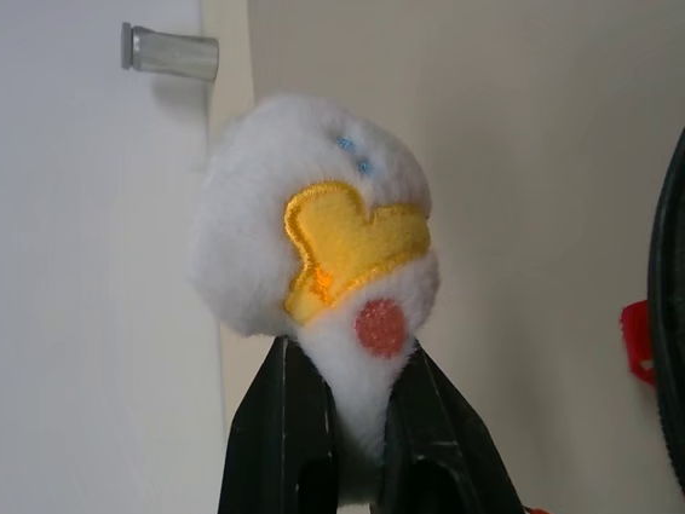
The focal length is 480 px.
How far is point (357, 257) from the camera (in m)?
0.070
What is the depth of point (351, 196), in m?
0.072
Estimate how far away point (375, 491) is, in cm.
6.8
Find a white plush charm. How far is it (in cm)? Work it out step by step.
Location: (310, 204)
Endpoints: (191, 257), (419, 327)
Size in the image = sqrt((419 - 191)^2 + (327 - 257)^2) = 239 px
Actual size ≈ 3.7 cm
Depth = focal length * actual size / size in the image = 480 * 3.7 / 239 = 7.4 cm
